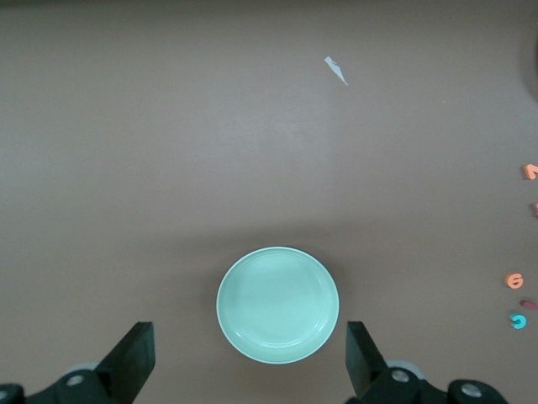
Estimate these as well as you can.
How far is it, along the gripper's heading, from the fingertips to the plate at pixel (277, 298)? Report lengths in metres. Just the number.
0.368

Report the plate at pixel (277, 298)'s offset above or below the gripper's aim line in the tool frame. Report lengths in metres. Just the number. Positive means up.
-0.125

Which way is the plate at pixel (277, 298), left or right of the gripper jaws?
right

